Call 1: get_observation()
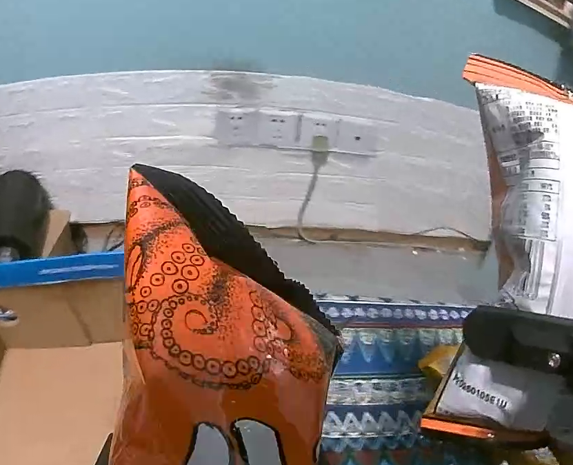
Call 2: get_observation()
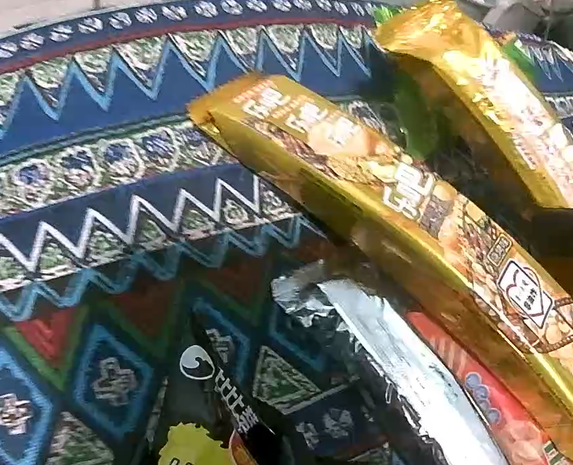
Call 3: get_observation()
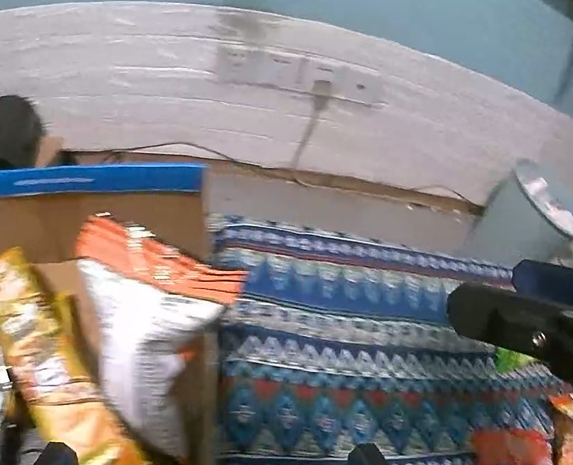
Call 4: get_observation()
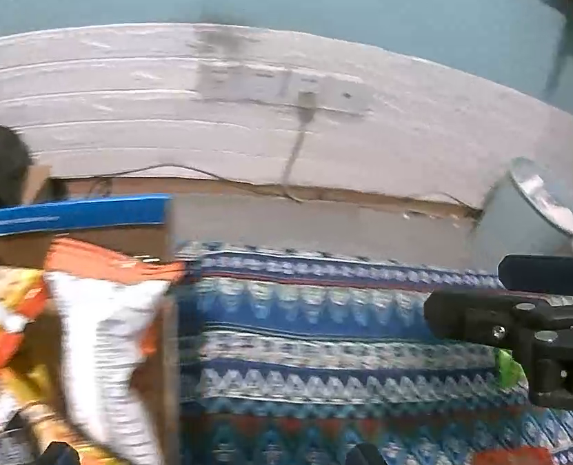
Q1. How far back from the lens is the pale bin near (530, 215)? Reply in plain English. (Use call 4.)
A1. Looks like 817mm.

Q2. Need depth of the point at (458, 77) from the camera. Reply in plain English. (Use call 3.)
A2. Estimated at 843mm.

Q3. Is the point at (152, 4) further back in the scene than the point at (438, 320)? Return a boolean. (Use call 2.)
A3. true

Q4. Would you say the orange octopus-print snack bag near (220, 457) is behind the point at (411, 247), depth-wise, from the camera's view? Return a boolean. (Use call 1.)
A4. false

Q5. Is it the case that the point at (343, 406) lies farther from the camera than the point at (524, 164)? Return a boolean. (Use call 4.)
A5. false

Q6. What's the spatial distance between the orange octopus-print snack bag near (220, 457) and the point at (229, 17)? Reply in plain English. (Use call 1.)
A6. 768mm or so.

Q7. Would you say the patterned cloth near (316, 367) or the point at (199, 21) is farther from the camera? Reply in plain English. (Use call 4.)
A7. The point at (199, 21) is further away.

